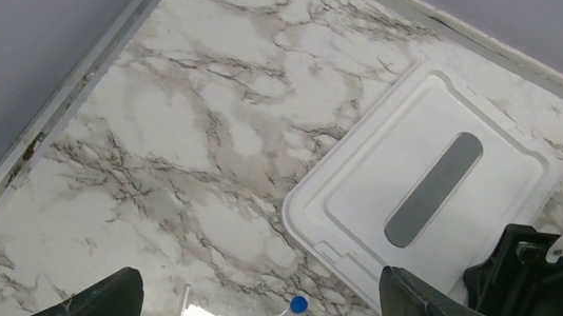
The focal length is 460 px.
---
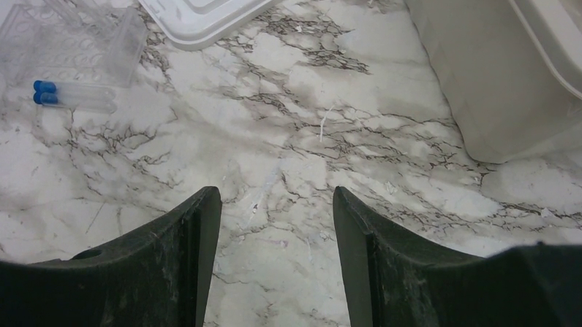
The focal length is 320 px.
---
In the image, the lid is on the right.
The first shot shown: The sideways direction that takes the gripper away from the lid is left.
